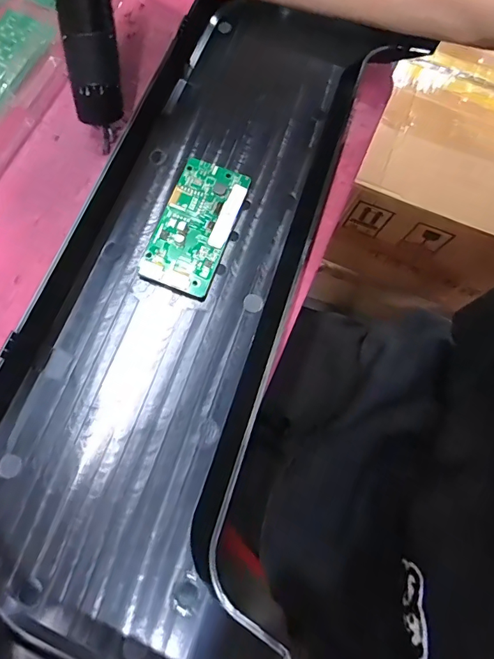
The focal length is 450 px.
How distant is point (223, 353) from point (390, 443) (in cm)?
22.7

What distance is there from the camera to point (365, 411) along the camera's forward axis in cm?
45.8

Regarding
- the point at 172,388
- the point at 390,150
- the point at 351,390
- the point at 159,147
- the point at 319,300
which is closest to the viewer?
the point at 172,388

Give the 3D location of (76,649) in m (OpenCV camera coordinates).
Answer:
(-0.088, 0.152, 0.256)

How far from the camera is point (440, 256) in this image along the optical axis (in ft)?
2.26

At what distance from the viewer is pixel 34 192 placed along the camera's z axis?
29.5 cm

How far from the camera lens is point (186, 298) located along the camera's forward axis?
294mm

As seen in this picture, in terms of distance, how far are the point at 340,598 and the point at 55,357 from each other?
0.32 m

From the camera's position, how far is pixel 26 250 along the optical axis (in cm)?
28.8

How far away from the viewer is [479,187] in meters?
0.63

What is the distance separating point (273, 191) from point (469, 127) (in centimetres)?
50.5

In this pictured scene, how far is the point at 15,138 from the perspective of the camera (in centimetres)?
29.6

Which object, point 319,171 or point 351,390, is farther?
point 351,390

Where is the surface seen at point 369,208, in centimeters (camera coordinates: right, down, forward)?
(17.4, -18.2, 64.1)

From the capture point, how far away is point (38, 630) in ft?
0.84

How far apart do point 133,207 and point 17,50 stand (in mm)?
171

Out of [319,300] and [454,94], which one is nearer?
[454,94]

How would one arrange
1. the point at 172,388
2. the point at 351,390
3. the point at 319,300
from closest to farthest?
the point at 172,388 < the point at 351,390 < the point at 319,300

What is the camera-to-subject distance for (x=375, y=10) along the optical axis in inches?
9.64

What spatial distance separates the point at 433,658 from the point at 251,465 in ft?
0.65

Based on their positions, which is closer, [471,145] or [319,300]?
[471,145]

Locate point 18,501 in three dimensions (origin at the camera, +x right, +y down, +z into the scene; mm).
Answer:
(-129, 90, 263)

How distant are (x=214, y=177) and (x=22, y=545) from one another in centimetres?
24.6
